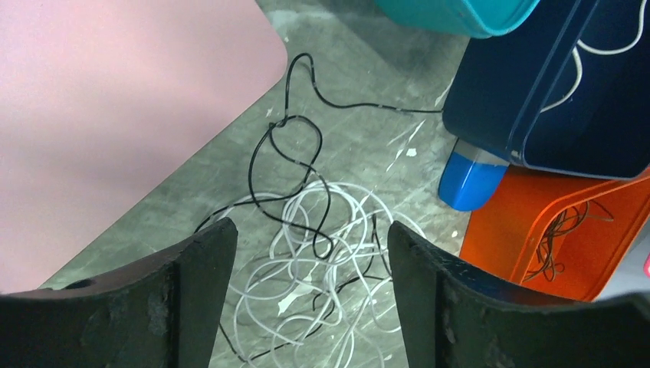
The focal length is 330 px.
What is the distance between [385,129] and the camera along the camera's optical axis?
0.21m

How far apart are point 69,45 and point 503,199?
0.28 m

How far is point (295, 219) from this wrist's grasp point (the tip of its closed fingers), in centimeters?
6.1

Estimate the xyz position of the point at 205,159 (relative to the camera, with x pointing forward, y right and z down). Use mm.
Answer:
(166, -60, -14)

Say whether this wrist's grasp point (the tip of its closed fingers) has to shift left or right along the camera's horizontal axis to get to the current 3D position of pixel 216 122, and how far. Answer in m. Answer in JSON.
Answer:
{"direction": "left", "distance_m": 0.045}

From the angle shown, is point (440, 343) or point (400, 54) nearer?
point (440, 343)

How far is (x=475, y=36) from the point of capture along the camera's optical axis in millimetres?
140

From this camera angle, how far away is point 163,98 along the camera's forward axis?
5.61 inches

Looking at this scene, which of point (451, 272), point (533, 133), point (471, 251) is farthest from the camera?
point (471, 251)

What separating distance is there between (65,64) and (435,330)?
156 millimetres

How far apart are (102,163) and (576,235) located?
473 millimetres

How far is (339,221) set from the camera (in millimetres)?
226

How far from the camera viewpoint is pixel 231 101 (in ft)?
0.51

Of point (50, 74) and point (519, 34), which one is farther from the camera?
point (519, 34)

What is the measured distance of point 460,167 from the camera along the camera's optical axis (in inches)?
9.21

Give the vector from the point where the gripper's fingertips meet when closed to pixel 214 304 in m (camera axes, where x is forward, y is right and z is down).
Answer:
(-0.030, -0.034, 0.025)

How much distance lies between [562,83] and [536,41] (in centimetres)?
12.0

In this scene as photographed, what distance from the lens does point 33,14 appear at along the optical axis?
11.4 cm

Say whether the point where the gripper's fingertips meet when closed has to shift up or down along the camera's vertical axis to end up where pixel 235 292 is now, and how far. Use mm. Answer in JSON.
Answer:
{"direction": "down", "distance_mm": 52}

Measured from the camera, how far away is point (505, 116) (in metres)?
0.18

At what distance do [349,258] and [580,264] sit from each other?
1.061ft

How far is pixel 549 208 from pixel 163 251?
0.25 metres

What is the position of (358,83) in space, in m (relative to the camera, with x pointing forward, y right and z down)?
(0.183, 0.019, -0.057)

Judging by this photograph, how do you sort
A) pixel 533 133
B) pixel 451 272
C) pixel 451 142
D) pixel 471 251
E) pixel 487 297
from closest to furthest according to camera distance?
pixel 487 297 < pixel 451 272 < pixel 451 142 < pixel 533 133 < pixel 471 251

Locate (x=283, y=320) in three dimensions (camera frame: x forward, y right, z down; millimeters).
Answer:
(249, -30, 101)

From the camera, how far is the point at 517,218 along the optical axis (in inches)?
9.90

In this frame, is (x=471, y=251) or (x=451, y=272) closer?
(x=451, y=272)
